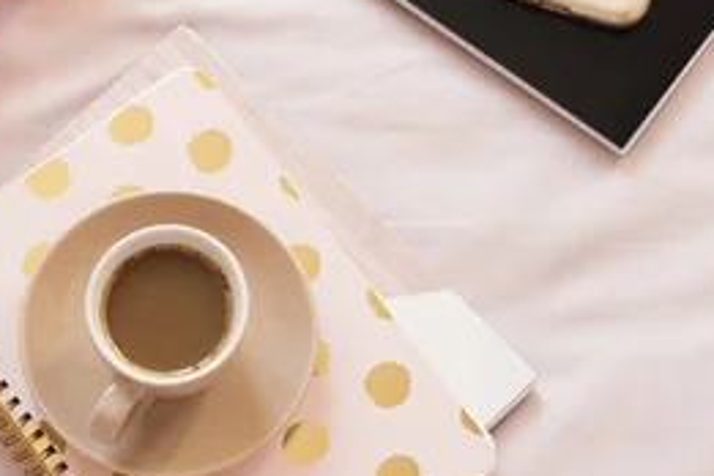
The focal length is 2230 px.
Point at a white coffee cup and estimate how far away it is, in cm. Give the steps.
Location: (162, 321)
Edge pixels: (110, 444), (201, 231)
Span in pixels = √((201 − 110)² + (444 − 231)²) = 232 px
Actual span ≈ 9.3 cm
Depth = focal length × actual span ÷ span in pixels = 2230 × 9.3 ÷ 232 = 89.4 cm
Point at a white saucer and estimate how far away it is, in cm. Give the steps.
Location: (173, 419)
Edge pixels: (20, 326), (310, 365)
Span in pixels = √((310 − 20)² + (365 − 326)²) = 293 px
Actual span ≈ 12.0 cm
Depth = focal length × actual span ÷ span in pixels = 2230 × 12.0 ÷ 293 = 91.3 cm
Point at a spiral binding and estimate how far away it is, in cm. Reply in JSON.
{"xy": [47, 471], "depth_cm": 93.1}
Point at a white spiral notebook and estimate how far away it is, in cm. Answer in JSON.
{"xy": [348, 408], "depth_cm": 93.2}
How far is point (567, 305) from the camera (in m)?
0.972
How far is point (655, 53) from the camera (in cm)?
99.1
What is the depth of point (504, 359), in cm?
95.7
